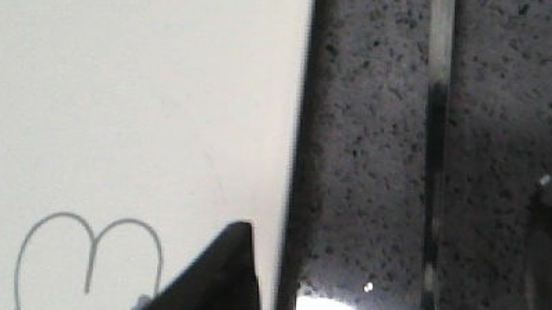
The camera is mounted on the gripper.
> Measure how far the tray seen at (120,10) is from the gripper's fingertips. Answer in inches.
5.9 inches
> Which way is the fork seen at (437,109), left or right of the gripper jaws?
right
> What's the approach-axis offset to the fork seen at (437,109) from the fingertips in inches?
3.8 inches
